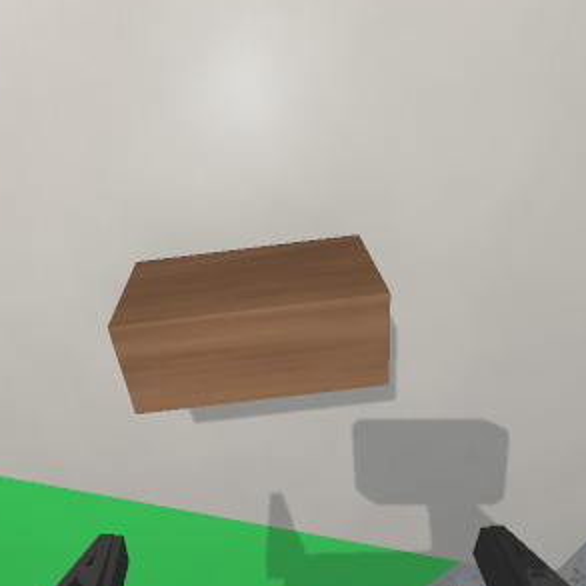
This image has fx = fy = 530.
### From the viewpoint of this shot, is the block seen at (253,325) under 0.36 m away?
yes

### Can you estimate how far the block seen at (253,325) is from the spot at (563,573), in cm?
~168.4 cm

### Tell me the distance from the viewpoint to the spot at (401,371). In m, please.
~0.280 m

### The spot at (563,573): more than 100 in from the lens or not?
no

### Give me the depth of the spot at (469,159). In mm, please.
~236 mm

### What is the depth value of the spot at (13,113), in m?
~0.214 m

